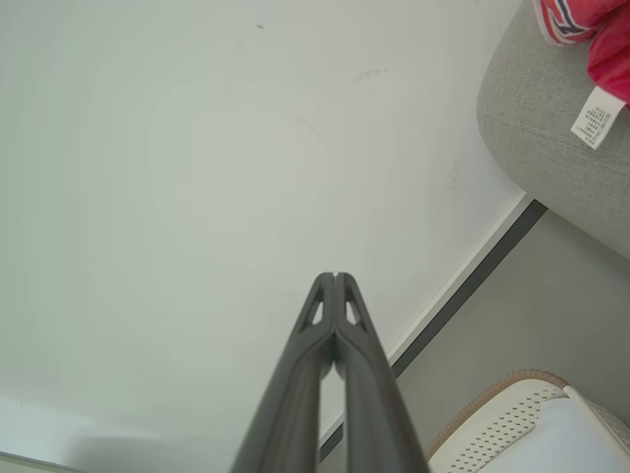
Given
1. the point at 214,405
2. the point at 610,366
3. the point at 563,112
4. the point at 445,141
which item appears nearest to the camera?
the point at 563,112

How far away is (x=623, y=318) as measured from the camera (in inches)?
16.04

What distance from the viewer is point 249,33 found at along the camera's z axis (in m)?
0.471

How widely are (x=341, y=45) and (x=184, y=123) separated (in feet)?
0.868

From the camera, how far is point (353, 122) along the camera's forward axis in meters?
0.527

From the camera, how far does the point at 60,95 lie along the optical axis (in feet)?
1.640

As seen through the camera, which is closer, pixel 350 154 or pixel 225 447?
pixel 350 154

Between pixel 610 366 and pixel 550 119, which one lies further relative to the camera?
pixel 610 366

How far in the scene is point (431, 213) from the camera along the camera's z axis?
1.978 ft

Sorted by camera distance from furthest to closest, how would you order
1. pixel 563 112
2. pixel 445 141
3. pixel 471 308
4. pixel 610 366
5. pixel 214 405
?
1. pixel 214 405
2. pixel 471 308
3. pixel 445 141
4. pixel 610 366
5. pixel 563 112

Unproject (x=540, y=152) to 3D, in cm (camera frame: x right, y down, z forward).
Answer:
(20.2, -7.6, 27.7)

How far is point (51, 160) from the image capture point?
54.1 centimetres

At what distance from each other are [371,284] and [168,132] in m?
0.461

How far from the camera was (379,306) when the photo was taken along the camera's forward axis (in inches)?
27.60

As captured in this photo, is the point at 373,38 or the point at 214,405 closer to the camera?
the point at 373,38

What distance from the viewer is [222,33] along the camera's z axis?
47.1cm

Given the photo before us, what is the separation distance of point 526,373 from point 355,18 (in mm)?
527

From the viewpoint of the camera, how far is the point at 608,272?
454 millimetres

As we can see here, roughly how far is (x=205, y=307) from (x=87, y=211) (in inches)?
10.86

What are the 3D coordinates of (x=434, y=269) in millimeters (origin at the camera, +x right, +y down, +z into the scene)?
(253, 69, 662)

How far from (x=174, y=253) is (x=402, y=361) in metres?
0.588

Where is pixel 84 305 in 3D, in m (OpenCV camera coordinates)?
(-0.481, 0.145, 0.674)

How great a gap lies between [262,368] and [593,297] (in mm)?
694
